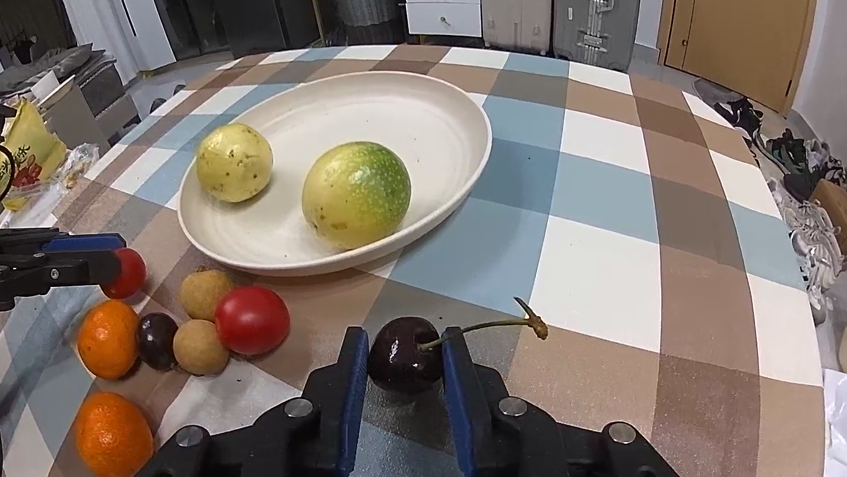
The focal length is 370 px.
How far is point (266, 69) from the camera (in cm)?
46.7
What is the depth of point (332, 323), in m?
0.183
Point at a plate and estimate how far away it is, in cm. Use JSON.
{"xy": [419, 117], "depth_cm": 29.3}
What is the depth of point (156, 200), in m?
0.282
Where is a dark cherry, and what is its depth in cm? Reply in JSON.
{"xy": [400, 366], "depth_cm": 12.5}
